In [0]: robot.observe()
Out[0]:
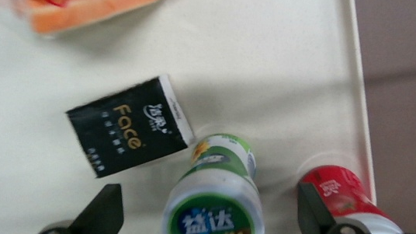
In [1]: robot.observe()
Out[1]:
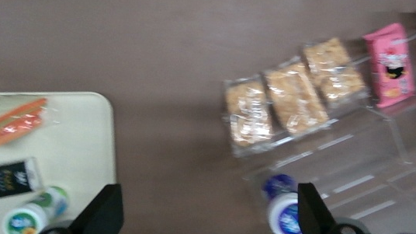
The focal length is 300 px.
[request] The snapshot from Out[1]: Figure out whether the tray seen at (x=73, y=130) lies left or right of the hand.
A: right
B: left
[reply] B
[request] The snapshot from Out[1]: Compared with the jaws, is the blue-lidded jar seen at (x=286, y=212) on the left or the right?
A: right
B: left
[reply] A
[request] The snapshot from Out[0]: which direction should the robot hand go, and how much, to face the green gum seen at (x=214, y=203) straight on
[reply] 0.1 in right / 0.2 in down
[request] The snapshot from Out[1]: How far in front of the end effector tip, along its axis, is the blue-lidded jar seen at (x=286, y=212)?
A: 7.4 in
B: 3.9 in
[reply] A
